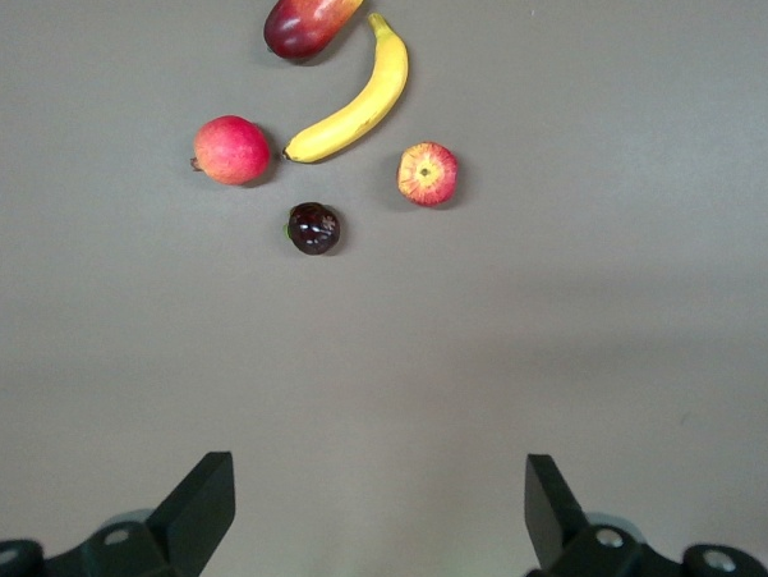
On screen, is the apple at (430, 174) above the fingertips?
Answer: Yes
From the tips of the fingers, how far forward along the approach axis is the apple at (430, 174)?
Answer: About 38.5 centimeters
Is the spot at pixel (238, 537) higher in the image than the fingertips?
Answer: No
